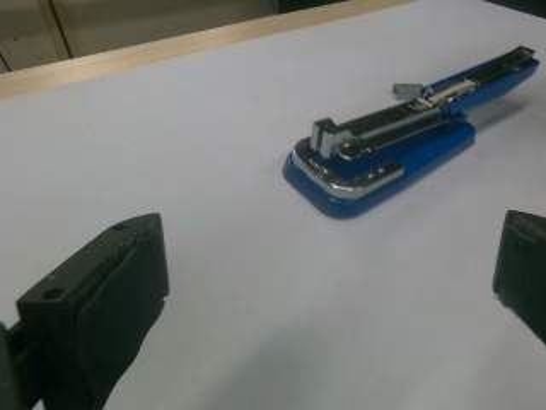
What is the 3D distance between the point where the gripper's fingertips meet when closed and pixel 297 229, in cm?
7.8

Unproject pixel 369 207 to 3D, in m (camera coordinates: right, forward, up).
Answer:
(0.053, 0.201, -0.001)

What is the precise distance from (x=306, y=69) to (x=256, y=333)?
0.811 feet

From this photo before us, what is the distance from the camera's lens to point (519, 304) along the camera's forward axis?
0.083m

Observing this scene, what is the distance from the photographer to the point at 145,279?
8.3cm

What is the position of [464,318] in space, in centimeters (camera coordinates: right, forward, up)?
(8.3, 15.5, -4.9)

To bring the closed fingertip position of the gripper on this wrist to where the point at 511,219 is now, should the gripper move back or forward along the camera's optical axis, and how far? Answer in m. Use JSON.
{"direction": "back", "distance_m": 0.029}

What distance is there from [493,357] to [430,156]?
0.122m

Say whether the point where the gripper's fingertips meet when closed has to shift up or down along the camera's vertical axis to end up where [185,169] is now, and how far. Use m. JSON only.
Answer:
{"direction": "up", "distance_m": 0.028}

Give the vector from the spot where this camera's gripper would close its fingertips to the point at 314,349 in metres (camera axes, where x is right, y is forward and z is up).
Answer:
(0.001, 0.033, -0.050)

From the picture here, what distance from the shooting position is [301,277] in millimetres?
170

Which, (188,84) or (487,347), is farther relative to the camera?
(188,84)

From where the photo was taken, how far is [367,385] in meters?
0.136

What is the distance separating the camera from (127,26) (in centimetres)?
135.6

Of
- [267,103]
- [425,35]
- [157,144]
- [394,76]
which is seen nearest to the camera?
[157,144]

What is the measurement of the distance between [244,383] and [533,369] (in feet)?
0.371

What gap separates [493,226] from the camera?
0.194m

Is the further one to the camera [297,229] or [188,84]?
[188,84]

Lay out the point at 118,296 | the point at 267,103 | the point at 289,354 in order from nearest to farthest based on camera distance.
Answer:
the point at 118,296, the point at 289,354, the point at 267,103

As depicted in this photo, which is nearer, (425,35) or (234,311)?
(234,311)

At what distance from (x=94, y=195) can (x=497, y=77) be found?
0.270m

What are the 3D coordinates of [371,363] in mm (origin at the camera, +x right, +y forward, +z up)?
(38, 142, -61)

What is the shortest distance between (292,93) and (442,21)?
26.1 cm

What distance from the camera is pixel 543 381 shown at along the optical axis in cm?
13.6

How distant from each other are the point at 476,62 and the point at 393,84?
0.108m

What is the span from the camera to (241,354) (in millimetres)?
144

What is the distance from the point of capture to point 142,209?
7.88 inches
